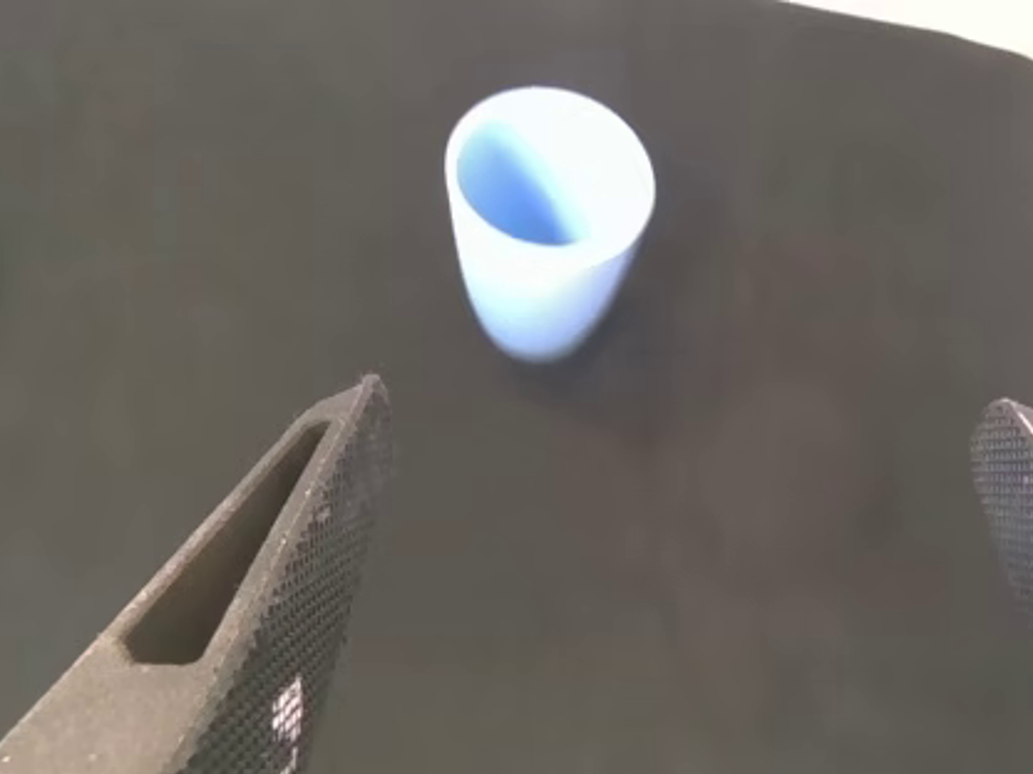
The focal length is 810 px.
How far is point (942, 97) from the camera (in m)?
0.50
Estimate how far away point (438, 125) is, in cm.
43.0
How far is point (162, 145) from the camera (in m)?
0.40
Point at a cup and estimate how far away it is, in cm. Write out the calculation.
Position in the image: (545, 160)
Opposite edges: (536, 88), (574, 345)
Apparent span = √((574 - 536)² + (345 - 88)²) = 260 px
Physical span ≈ 10.8 cm
Depth = focal length · physical span / apparent span = 810 · 10.8 / 260 = 33.6 cm
